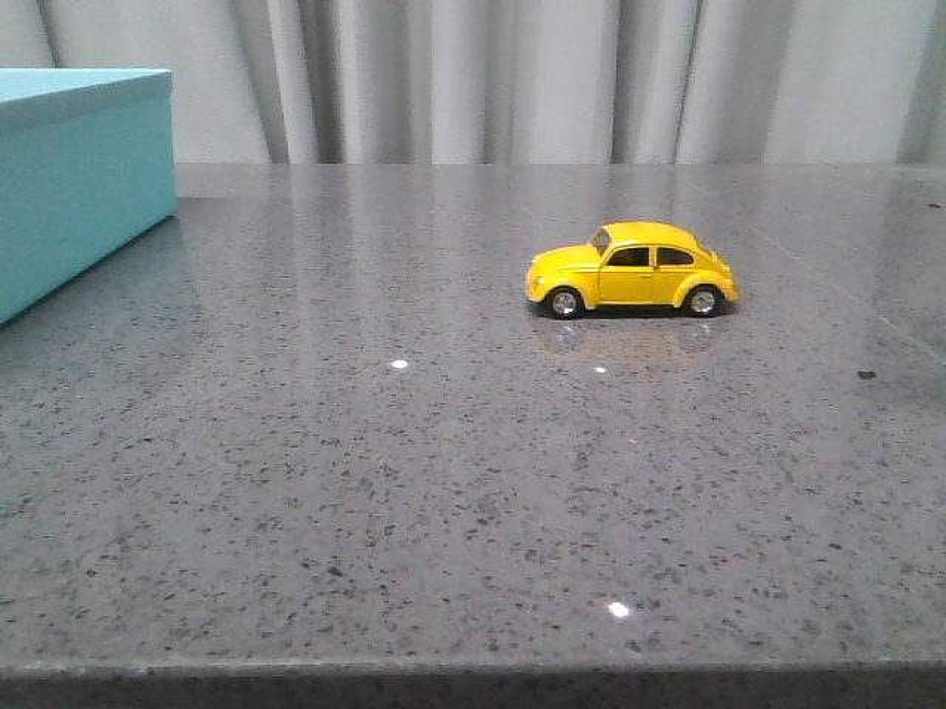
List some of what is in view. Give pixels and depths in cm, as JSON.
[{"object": "grey pleated curtain", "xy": [256, 81], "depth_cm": 78.7}]
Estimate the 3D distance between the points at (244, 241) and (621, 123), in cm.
42.1
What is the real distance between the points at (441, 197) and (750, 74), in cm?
34.1
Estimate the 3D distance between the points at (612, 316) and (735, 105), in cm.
49.8
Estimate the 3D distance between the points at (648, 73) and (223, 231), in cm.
46.8
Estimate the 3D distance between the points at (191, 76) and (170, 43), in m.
0.033
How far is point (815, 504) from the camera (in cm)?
22.6
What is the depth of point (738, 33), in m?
0.714
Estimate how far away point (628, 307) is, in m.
0.357
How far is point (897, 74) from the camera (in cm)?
72.8
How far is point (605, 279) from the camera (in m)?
0.355
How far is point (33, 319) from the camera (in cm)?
36.3
